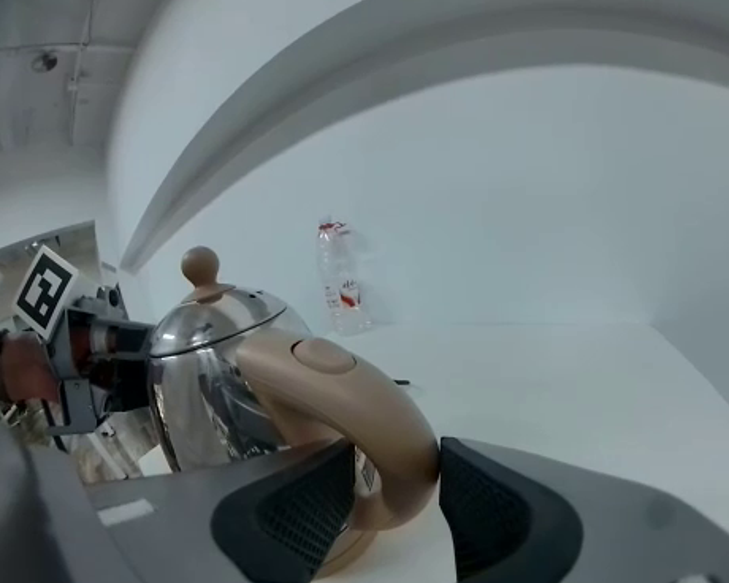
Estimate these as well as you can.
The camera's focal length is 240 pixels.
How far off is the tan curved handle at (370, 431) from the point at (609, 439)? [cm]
29.3 centimeters.
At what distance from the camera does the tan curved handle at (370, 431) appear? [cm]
7.7 centimeters.
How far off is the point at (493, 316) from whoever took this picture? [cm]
48.9 centimeters.
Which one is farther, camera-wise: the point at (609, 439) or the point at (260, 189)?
The point at (260, 189).
